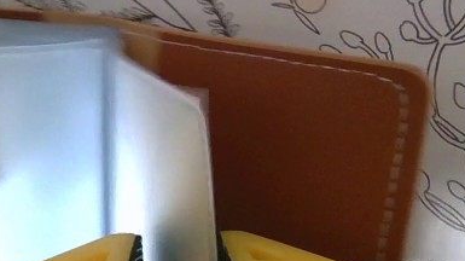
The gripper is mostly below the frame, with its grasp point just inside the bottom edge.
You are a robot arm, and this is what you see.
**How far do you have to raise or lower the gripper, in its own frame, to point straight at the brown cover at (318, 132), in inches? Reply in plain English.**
About 0.8 inches up.

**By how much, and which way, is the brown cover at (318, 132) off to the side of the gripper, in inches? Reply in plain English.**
For the brown cover at (318, 132): 1.1 inches to the right.

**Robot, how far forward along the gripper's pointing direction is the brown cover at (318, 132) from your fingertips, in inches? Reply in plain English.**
Around 0.5 inches to go.

